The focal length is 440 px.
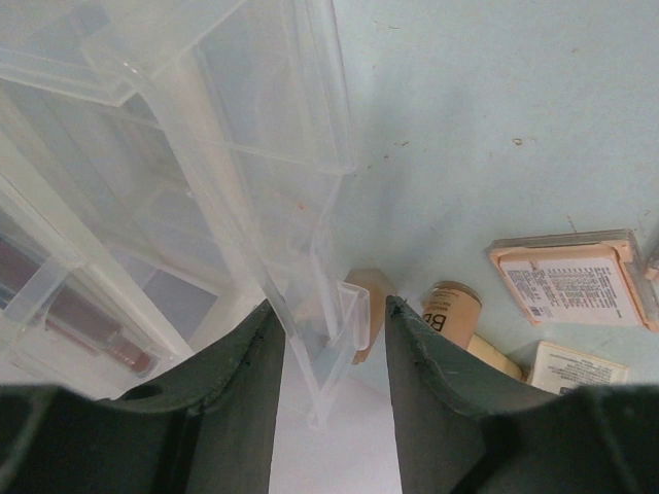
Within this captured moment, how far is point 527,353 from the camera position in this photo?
332mm

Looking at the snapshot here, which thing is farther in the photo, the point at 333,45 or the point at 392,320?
the point at 333,45

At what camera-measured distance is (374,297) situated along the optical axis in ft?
1.109

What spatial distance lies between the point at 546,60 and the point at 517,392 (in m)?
0.144

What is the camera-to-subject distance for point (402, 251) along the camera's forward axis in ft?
1.008

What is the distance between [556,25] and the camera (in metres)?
0.153

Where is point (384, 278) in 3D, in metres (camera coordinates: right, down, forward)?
(0.043, 0.024, 0.344)

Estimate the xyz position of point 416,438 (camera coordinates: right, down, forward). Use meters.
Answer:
(0.017, 0.037, 0.084)

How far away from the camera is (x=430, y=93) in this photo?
0.200 m

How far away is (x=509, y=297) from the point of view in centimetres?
29.0

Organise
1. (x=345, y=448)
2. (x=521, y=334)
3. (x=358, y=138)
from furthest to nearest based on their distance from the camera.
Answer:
1. (x=345, y=448)
2. (x=521, y=334)
3. (x=358, y=138)

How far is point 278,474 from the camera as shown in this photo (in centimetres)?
53.0

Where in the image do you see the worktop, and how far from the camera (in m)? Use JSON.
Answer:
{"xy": [519, 82], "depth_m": 0.176}

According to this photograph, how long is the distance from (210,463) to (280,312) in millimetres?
68

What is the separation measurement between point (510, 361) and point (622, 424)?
34.9cm

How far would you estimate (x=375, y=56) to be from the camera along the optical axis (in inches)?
7.82

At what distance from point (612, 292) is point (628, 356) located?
8.3cm

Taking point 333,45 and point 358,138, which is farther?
point 358,138
